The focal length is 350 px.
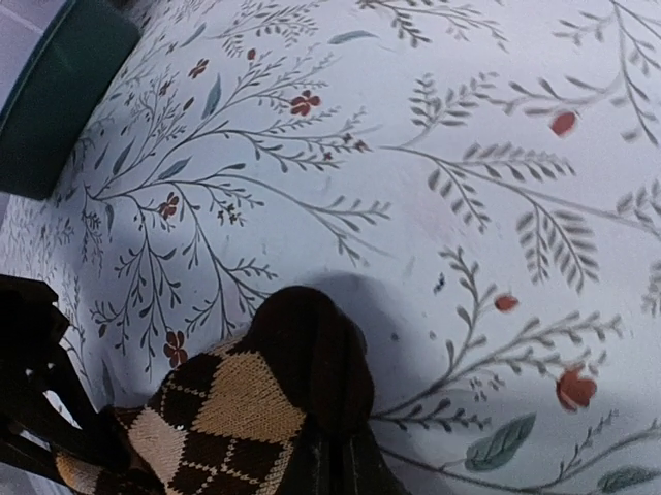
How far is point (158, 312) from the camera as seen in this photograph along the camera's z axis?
0.506ft

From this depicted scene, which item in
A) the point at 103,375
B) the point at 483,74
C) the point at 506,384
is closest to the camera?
the point at 506,384

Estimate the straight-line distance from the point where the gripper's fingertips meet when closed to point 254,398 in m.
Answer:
0.03

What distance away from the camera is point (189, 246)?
15.3 centimetres

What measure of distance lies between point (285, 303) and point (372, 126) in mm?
70

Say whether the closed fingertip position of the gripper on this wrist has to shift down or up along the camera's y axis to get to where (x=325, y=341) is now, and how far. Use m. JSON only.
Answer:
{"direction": "up", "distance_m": 0.026}

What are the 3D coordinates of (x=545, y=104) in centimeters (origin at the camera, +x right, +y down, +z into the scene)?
(7.0, -4.6, 9.4)

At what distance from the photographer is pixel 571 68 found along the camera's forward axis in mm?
92

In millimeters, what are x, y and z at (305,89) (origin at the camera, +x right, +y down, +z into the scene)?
(-12, -68, 144)

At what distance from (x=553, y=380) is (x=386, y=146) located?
9.1cm

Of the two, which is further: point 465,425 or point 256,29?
point 256,29

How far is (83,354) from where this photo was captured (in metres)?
0.19

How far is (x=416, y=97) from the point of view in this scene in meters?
0.12

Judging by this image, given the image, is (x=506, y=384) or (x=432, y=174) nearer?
(x=506, y=384)

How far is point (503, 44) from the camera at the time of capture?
10.6cm

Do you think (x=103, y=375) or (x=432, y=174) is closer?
(x=432, y=174)

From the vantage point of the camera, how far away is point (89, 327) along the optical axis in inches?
7.38

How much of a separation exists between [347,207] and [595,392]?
0.319 ft

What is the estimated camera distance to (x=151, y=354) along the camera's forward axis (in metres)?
0.15

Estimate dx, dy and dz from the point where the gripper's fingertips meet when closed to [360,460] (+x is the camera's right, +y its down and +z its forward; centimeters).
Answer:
(0.5, -0.5, -2.7)

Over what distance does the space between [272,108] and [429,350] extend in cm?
12.0

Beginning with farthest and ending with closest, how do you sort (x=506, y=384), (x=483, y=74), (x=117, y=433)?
(x=117, y=433)
(x=483, y=74)
(x=506, y=384)

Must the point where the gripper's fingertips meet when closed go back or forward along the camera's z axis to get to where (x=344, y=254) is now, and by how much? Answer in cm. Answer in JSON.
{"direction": "forward", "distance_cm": 2.2}

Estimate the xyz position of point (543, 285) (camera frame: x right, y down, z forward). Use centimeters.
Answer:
(5.9, 1.1, 8.5)

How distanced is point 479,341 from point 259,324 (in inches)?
2.50

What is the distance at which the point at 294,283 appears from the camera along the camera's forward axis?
122 millimetres

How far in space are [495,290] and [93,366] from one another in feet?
0.73
